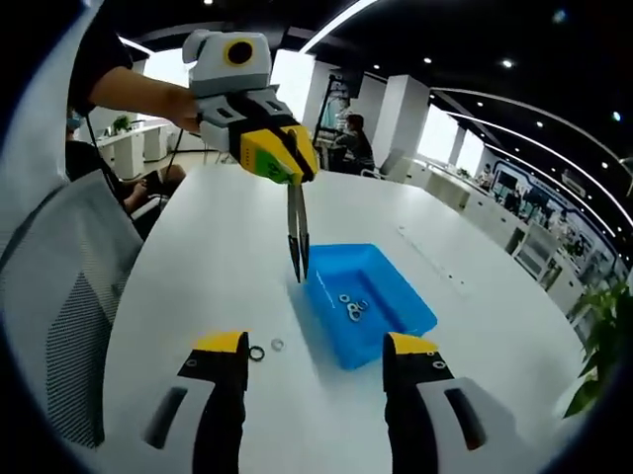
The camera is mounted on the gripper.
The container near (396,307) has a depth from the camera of 0.267 m.
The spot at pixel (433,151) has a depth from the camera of 4.512 m.
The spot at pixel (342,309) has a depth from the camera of 0.264 m.
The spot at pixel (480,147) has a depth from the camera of 4.540 m.
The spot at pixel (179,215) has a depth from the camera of 0.370 m.
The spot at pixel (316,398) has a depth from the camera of 0.160 m.
